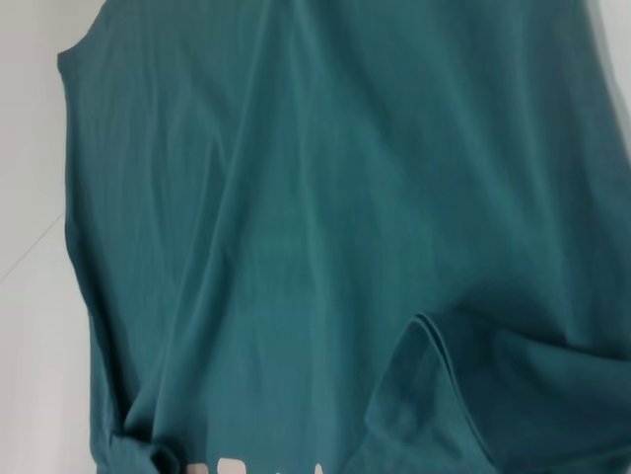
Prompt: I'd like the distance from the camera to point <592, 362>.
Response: 206 mm.

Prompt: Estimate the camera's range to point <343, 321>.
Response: 294 mm.

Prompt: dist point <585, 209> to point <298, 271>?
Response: 158 mm.

